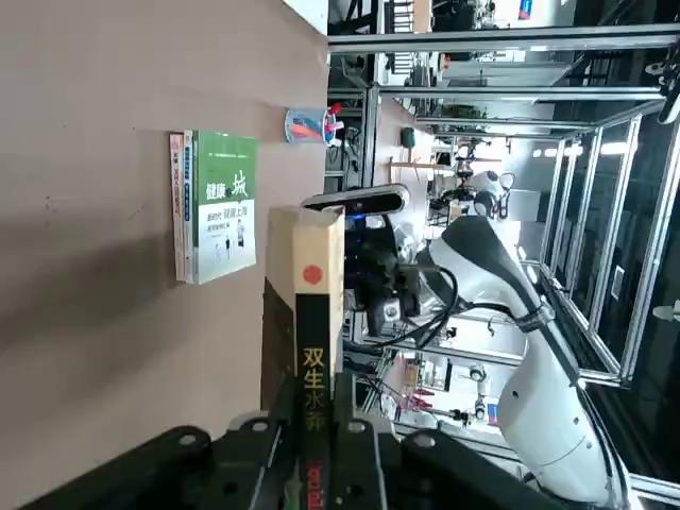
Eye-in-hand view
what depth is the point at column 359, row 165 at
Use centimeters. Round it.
190
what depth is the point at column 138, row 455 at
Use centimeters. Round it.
10
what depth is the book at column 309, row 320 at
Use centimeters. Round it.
13
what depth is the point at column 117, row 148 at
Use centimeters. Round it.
53
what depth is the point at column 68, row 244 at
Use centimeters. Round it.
48
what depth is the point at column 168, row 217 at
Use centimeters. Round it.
63
